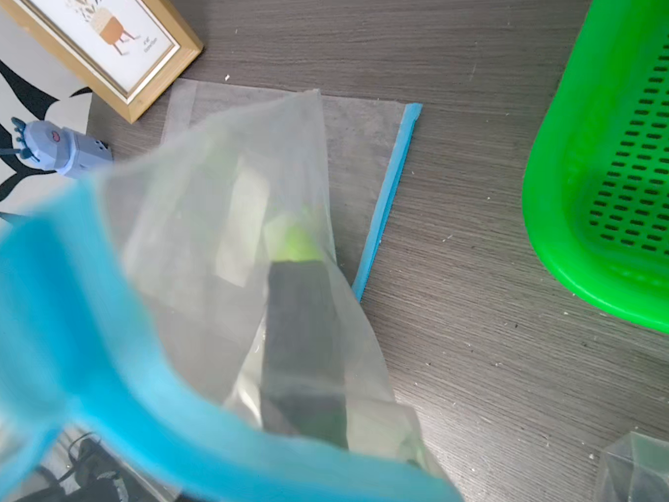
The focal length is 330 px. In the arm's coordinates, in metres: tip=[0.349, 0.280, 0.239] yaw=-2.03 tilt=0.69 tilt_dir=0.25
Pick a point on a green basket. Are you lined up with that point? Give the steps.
Green basket: at (664, 173)
Where the gripper would land if lowered straight down: (436, 362)
Offset right in the picture ≈ 0.146 m
Offset up in the picture ≈ 0.128 m
Picture right, in the arm's axes = (cos(yaw), sin(yaw)) = (cos(-2.03), sin(-2.03)) = (-0.443, -0.896)
Picture up, in the arm's axes = (-sin(yaw), cos(yaw)) = (0.896, -0.443)
Move = offset right × picture right + offset up × picture up = 0.146 × (-0.443, -0.896) + 0.128 × (0.896, -0.443) = (0.050, -0.188) m
New position = tip + move = (0.349, 0.280) + (0.050, -0.188) = (0.399, 0.092) m
Length of the move = √(0.050² + (-0.188)²) = 0.195 m
Lined up (within 0.02 m)? 0.195 ≥ 0.02, so no
